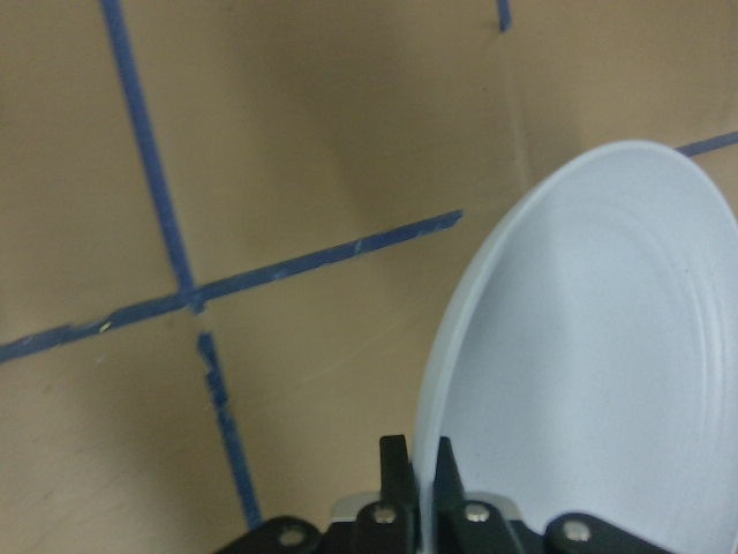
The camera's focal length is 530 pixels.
Prompt: At what distance from the camera does pixel (589, 420) appear? Use a full sentence.
Response: Pixel (589, 420) lies at roughly 19.0 centimetres from the camera.

Prompt: Camera distance of pixel (341, 226)? Use a full sentence.
Response: The distance between the camera and pixel (341, 226) comes out to 34.3 centimetres.

Prompt: Can you see whether pixel (467, 388) or pixel (547, 39) is farther from the camera? Use a full sentence.
Response: Measured from the camera, the farther of pixel (467, 388) and pixel (547, 39) is pixel (547, 39).

Prompt: Say the depth of pixel (623, 459). Use a full sentence.
Response: Pixel (623, 459) lies at roughly 20.1 centimetres from the camera.

Prompt: what depth is pixel (639, 416) at
Use a full sentence.
Response: The distance between the lens and pixel (639, 416) is 20.2 centimetres.

Prompt: How far is pixel (589, 420) located from pixel (341, 226)? Use a full sentence.
Response: The straight-line distance between pixel (589, 420) and pixel (341, 226) is 19.9 centimetres.

Prompt: Say the depth of pixel (612, 373). Use a full sentence.
Response: Pixel (612, 373) has a depth from the camera of 19.2 centimetres.

Prompt: Distance, pixel (547, 39) to pixel (639, 416)? Use a full sentence.
Response: The straight-line distance between pixel (547, 39) and pixel (639, 416) is 28.4 centimetres.

